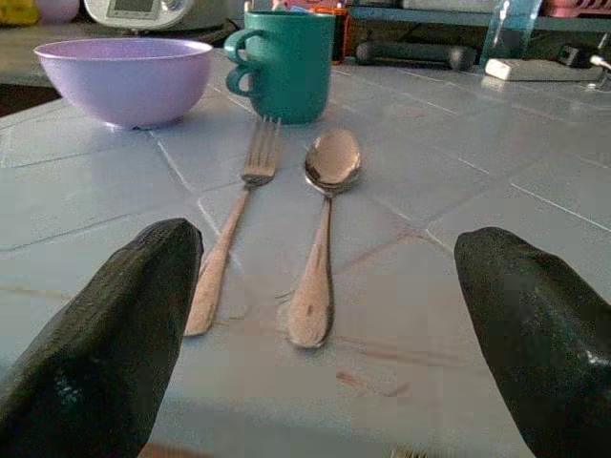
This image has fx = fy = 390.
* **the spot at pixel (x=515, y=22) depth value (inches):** 25
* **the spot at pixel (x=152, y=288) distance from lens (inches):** 3
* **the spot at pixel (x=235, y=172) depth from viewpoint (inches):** 11
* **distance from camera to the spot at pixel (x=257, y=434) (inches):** 5
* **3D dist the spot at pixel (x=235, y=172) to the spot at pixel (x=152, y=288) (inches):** 8
